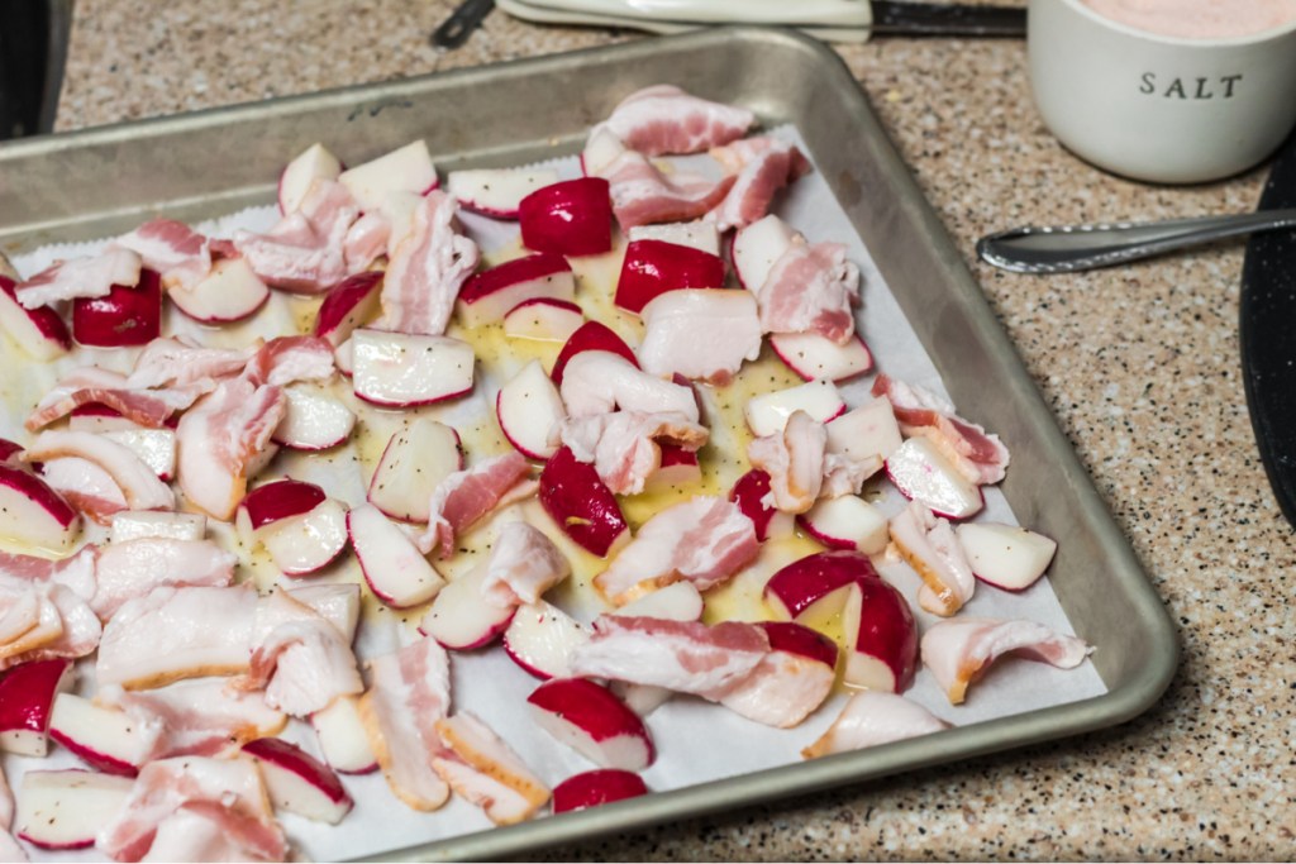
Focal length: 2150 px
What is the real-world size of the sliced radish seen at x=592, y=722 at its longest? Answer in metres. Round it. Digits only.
0.04

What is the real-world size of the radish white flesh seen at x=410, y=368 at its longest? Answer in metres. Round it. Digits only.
0.04

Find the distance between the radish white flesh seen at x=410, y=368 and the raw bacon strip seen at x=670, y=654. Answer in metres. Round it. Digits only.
0.14

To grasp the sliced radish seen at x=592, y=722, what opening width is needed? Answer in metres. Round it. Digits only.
0.02

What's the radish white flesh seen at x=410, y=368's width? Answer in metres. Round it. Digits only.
0.02

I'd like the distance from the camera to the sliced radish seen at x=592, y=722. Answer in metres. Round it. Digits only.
0.57

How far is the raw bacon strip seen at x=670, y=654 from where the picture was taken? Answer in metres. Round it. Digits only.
0.58

